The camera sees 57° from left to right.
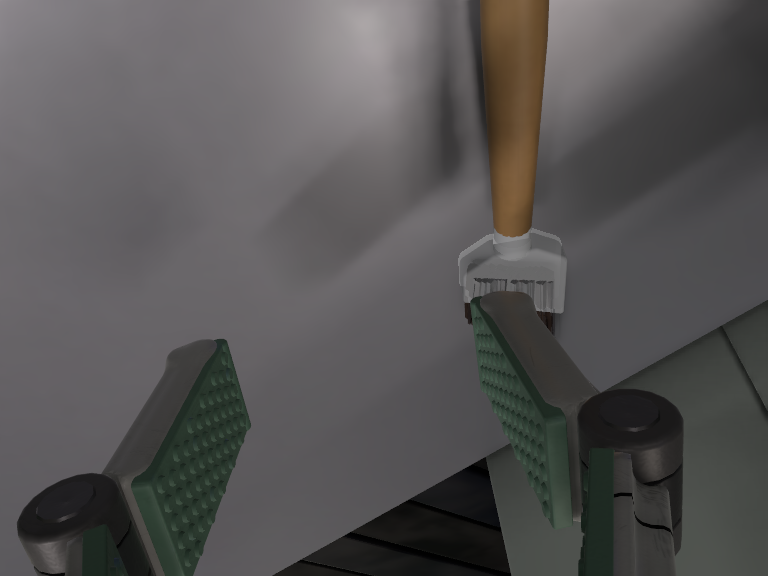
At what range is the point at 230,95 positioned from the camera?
0.15 m

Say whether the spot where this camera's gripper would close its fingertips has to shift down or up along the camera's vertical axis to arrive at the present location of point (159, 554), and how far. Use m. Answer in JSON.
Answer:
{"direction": "down", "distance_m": 0.025}

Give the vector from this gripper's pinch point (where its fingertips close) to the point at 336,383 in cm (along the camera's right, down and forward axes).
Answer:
(-1.0, 1.2, 8.7)

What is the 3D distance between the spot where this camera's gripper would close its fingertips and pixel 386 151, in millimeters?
57

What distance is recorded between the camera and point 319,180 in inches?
6.91

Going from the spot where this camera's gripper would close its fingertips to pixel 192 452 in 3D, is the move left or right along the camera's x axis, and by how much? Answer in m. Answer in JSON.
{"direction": "left", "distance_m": 0.031}

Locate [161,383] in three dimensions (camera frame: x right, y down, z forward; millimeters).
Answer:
(-46, 20, 147)

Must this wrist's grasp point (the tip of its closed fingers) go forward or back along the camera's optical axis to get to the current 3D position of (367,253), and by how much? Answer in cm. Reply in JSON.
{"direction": "forward", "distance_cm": 4.0}

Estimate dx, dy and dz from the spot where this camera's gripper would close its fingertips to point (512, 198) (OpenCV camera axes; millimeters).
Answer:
(37, -43, 15)

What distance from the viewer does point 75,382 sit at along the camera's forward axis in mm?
228

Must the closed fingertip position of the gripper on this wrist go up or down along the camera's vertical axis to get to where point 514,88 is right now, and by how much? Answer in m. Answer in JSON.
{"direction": "up", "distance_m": 0.063}

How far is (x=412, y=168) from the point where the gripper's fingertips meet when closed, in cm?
5.6

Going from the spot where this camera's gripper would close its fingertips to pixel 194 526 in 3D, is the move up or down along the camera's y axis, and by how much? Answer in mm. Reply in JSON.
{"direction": "down", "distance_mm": 23}

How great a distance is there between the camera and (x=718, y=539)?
21.8cm

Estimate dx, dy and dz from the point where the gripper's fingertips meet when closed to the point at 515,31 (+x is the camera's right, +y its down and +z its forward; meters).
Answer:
(0.031, -0.071, -0.021)

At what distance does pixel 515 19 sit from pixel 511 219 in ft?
0.18

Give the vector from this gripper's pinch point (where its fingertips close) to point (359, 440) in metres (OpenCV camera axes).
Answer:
(-0.004, 0.038, 0.118)

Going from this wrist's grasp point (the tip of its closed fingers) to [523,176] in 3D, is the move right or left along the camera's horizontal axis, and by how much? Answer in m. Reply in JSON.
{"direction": "right", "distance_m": 0.039}
